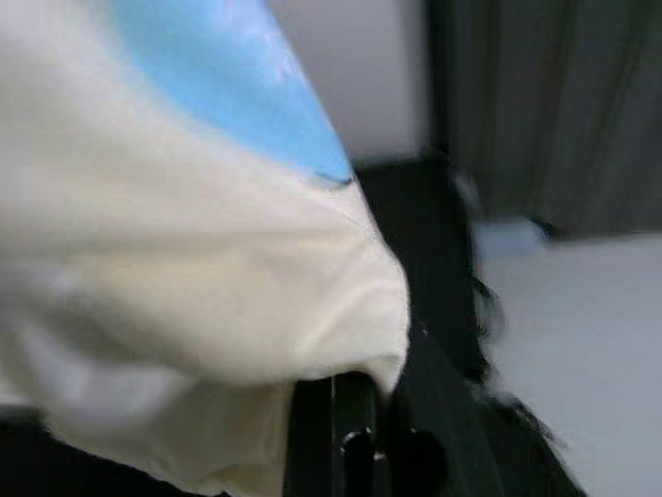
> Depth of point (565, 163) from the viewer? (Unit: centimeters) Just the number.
92.7
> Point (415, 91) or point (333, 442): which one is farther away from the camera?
point (415, 91)
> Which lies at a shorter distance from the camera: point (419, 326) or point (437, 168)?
point (419, 326)
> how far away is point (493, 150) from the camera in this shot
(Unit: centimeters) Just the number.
90.4
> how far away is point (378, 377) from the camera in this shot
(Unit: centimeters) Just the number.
6.8
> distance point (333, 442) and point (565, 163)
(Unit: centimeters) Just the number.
103.5
